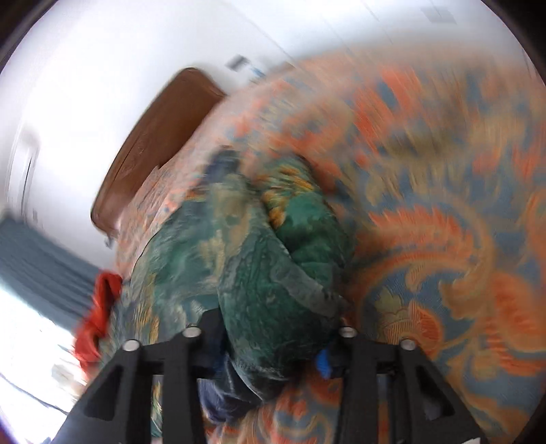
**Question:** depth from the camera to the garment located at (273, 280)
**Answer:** 0.082 m

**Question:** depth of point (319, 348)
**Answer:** 0.078 m

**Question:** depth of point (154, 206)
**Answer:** 0.887 m

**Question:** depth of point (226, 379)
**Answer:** 0.083 m

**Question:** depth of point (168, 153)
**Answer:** 1.600 m

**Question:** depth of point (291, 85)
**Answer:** 0.315 m

